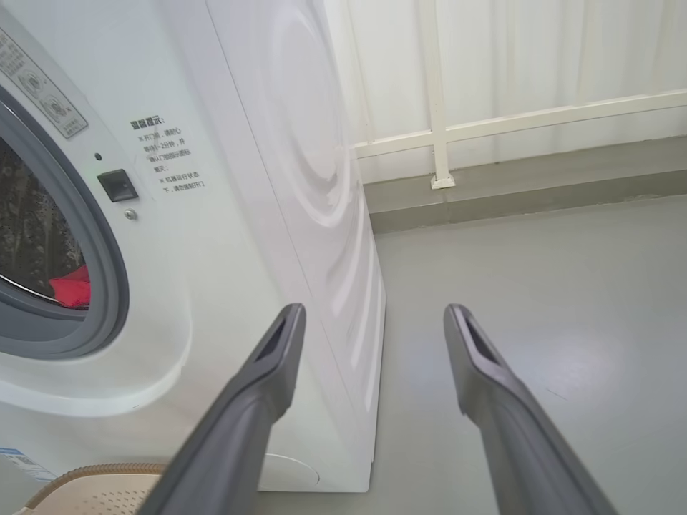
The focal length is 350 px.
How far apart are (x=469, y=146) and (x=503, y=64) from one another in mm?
267

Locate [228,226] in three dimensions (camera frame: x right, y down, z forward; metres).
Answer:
(-0.081, -0.021, 0.253)

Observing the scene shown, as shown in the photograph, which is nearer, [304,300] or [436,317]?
[304,300]

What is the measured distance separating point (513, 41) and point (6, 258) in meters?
1.271

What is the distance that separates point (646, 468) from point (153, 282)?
2.090 ft

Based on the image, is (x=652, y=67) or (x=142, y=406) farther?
(x=652, y=67)

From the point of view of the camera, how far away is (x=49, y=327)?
425 mm

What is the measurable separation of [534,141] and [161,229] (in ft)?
4.195

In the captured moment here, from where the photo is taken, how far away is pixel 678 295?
2.104ft

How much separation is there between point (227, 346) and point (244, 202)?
0.146 m

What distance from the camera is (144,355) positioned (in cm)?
38.1

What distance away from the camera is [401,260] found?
99.9 centimetres

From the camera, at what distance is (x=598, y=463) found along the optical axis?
0.432 metres

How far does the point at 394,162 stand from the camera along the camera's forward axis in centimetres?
125.9

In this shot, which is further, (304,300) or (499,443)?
(304,300)

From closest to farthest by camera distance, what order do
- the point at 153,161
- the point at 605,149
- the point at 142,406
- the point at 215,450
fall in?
1. the point at 215,450
2. the point at 153,161
3. the point at 142,406
4. the point at 605,149

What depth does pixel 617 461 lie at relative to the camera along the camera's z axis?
1.404 feet

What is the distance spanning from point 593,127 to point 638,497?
3.808 ft

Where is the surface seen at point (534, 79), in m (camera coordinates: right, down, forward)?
(0.578, -0.541, 1.064)

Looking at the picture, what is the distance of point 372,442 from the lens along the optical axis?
1.673 ft

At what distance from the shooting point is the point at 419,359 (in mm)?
673

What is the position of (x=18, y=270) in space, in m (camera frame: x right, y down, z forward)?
(-0.492, 0.019, 0.540)

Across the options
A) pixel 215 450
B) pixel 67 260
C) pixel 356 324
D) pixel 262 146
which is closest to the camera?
pixel 215 450
